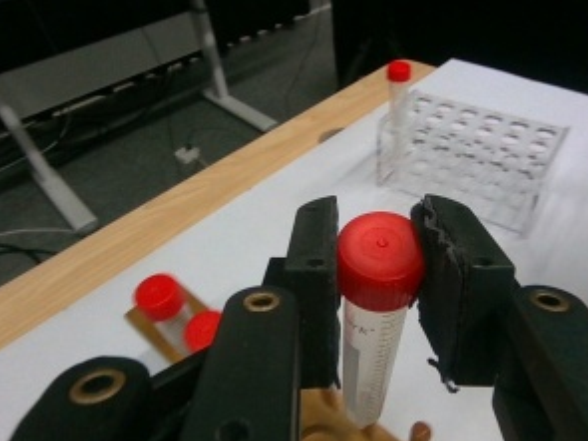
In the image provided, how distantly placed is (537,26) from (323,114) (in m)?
0.755

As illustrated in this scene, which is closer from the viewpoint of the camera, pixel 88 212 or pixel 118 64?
pixel 88 212

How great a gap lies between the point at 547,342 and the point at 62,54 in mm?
1752

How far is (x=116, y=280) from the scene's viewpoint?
398 millimetres

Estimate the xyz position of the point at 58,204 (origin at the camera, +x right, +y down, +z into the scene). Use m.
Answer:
(-0.769, -0.052, 1.508)

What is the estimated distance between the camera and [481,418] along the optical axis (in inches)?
10.44

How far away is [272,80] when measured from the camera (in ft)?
6.731

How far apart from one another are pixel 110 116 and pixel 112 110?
2.32 inches

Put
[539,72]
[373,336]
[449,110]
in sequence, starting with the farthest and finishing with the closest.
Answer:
[539,72] > [449,110] > [373,336]

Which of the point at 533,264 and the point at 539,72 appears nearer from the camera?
the point at 533,264

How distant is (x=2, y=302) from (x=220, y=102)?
158.0 cm

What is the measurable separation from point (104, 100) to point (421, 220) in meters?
2.292

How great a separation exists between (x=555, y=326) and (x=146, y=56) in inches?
72.13

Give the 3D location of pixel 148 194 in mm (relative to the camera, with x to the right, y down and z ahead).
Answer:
(-489, -88, 1528)

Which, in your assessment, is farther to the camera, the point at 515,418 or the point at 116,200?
the point at 116,200

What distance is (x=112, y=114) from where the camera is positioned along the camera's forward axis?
199.7 centimetres

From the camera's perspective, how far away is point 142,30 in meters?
1.625

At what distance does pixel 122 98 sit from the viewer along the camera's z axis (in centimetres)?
211.1

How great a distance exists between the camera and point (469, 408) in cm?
27.1

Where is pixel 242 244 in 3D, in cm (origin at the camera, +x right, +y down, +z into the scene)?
(-4.7, 2.2, 41.0)

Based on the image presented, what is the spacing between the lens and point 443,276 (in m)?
0.076

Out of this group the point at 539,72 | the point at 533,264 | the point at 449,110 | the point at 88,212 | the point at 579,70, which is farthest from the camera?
the point at 88,212

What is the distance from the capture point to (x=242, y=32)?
2366 mm
